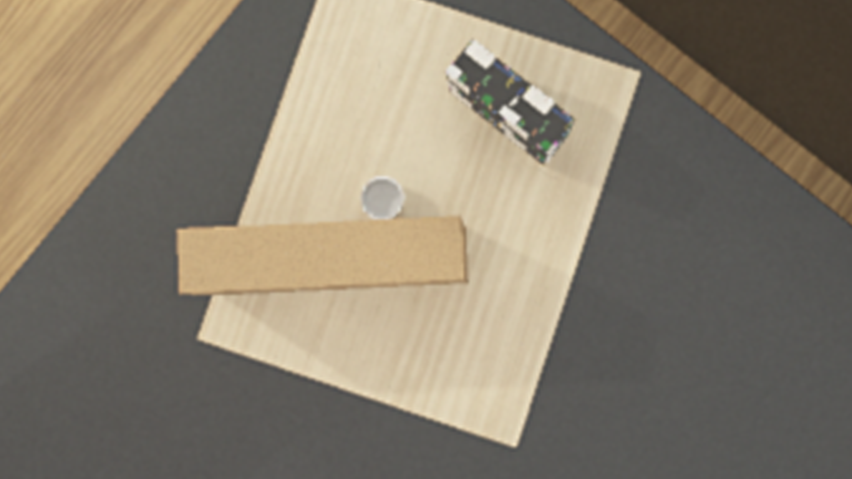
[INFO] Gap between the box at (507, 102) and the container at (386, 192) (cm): 9.1 centimeters
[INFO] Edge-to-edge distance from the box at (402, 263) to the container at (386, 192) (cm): 0.7 centimeters
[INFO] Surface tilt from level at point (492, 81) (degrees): 0°
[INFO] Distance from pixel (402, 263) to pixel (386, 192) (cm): 13.0 centimeters
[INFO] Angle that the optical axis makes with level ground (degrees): 85°
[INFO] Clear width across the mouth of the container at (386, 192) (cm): 3.4 centimeters
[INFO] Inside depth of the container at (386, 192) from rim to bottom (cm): 1.8 centimeters
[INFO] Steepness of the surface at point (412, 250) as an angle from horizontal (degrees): 0°
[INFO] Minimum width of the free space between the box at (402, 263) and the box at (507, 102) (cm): 8.4 centimeters
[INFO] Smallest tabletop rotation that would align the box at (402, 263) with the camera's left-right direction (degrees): 3°
